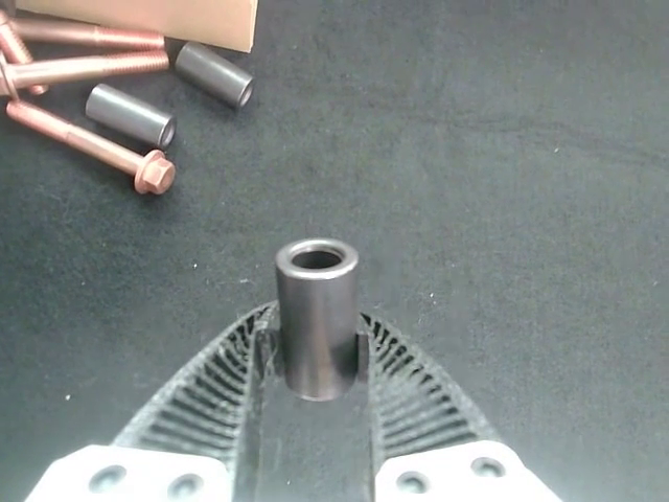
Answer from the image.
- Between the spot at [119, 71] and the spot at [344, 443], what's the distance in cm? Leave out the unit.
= 20.5
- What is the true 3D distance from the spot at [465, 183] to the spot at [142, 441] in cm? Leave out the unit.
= 22.0
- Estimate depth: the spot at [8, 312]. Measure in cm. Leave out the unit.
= 19.6
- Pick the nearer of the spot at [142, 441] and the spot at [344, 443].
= spot at [142, 441]
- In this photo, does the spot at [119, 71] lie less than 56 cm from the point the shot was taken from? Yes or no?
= yes
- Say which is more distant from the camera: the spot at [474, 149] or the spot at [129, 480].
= spot at [474, 149]
